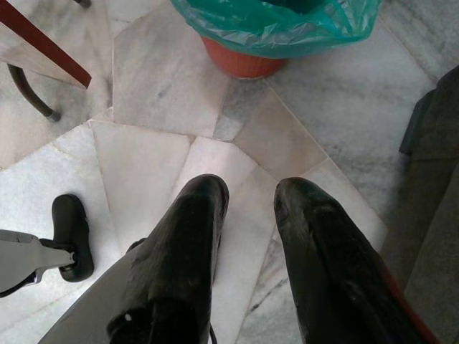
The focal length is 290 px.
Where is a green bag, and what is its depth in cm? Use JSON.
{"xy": [275, 29], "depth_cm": 35.1}
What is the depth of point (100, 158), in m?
0.63
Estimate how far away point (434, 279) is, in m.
0.35
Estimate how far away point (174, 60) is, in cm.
63.8
